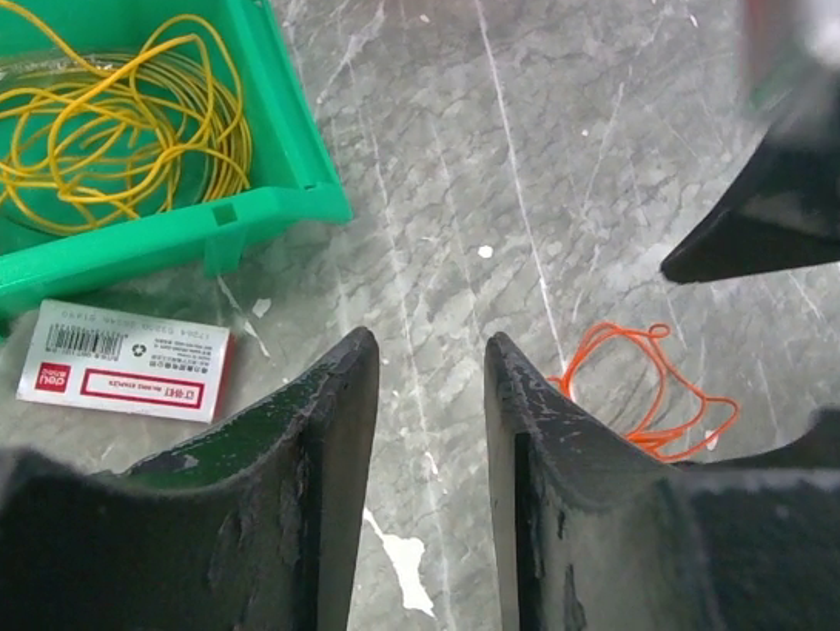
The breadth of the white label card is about 3.8cm.
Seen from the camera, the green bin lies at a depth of 26.9cm.
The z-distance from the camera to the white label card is 25.2cm.
